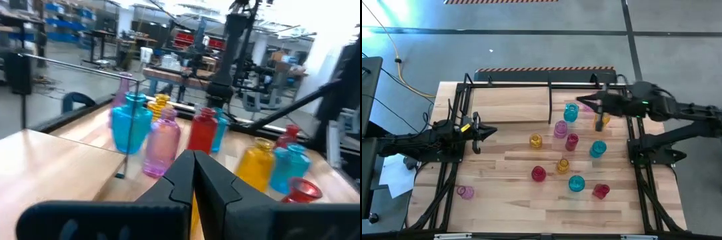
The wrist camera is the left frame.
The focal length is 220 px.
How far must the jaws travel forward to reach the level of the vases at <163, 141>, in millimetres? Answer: 260 millimetres
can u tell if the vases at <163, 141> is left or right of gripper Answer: left
